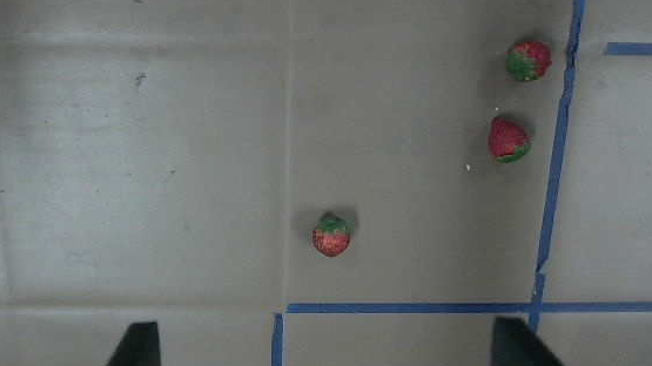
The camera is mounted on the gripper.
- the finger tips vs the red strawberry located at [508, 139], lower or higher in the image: lower
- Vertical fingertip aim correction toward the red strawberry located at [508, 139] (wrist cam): up
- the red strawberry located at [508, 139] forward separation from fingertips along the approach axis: 281 mm
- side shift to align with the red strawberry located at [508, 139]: right 169 mm
